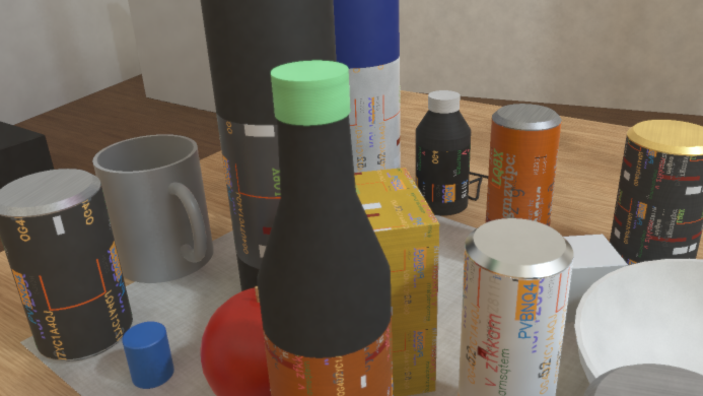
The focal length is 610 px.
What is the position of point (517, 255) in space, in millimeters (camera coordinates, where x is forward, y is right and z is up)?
(289, 79, -27)

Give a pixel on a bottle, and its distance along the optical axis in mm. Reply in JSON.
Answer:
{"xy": [443, 154], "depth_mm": 572}

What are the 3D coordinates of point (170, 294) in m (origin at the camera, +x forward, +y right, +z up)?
(0.504, -0.147, -0.079)

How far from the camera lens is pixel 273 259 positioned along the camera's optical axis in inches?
10.11

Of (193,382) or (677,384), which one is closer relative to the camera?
(677,384)

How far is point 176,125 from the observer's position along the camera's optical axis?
282.4 cm

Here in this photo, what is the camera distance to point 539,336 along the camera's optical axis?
0.295 meters

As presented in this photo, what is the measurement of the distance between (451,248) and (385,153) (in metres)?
0.107

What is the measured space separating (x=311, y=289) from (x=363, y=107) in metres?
0.315

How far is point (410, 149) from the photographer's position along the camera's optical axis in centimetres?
75.9

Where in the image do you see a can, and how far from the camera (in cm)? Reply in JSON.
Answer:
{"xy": [511, 325], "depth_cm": 29.3}

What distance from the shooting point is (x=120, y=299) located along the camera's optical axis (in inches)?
17.52

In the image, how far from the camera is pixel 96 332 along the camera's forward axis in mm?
432

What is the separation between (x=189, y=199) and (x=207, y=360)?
5.95 inches

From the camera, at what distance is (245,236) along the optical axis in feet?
1.484

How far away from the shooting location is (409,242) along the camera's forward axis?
0.341 meters

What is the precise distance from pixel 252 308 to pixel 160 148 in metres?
0.242
